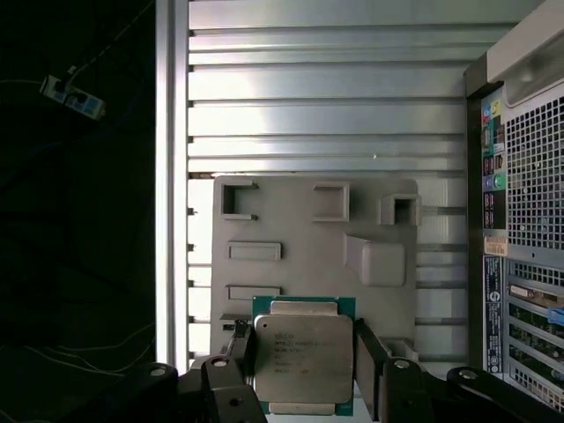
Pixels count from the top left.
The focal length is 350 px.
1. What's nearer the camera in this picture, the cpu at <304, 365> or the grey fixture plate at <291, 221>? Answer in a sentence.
In the depth comparison of the cpu at <304, 365> and the grey fixture plate at <291, 221>, the closer one is the cpu.
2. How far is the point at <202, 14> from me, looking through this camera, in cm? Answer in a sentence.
Along the camera's viewing axis, the point at <202, 14> is 38.6 centimetres out.
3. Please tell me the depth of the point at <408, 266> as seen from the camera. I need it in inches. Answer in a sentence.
Relative to the camera, the point at <408, 266> sits at a depth of 14.5 inches.
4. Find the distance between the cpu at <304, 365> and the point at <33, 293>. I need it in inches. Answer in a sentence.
The point at <33, 293> lies at a distance from the cpu at <304, 365> of about 56.8 inches.
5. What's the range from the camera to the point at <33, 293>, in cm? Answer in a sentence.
The distance between the lens and the point at <33, 293> is 125.0 centimetres.
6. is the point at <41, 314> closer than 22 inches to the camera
no
